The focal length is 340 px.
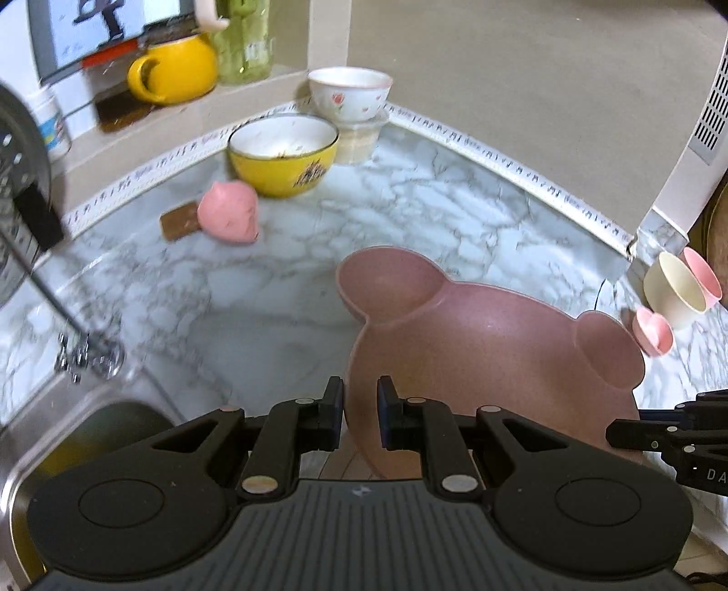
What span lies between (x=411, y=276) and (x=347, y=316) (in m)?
0.124

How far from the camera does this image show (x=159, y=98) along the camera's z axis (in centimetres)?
29.3

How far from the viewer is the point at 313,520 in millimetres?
51

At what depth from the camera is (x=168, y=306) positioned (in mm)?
297

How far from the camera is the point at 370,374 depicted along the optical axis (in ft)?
0.522

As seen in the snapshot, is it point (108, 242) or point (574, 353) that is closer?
point (574, 353)

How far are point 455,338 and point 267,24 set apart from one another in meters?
0.470

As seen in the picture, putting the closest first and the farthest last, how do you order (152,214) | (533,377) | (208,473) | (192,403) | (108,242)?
1. (208,473)
2. (533,377)
3. (192,403)
4. (108,242)
5. (152,214)

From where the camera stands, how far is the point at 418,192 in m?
0.437

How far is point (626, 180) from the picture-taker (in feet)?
0.956

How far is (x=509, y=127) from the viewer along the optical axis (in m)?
0.363

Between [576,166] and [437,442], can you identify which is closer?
[437,442]

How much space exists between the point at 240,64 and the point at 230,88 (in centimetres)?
3.8

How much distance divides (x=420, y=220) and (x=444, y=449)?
1.179ft

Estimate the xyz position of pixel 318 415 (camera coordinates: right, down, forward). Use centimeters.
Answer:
(-1.3, 3.6, 10.4)

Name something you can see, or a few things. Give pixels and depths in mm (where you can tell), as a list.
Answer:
- yellow mug (175, 70): 278 mm
- green jar (243, 41): 324 mm
- white flower bowl (350, 92): 359 mm
- small pink dish (229, 218): 345 mm
- pink bear plate (478, 345): 187 mm
- small clear tub (359, 138)

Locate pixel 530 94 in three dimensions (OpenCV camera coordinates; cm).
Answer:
(20.3, -25.0, 31.4)

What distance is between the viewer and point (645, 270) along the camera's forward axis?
40.9 cm
